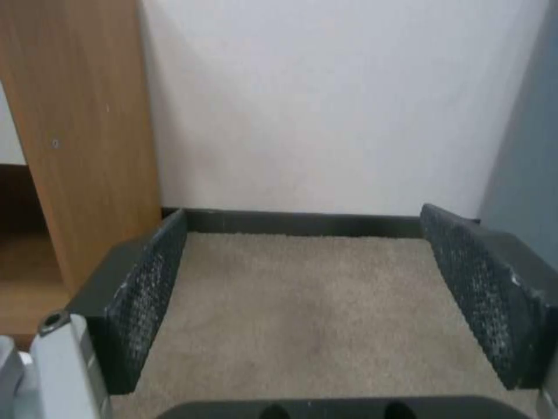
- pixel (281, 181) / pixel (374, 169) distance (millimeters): 255
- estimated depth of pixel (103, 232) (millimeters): 477
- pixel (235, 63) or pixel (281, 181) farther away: pixel (281, 181)
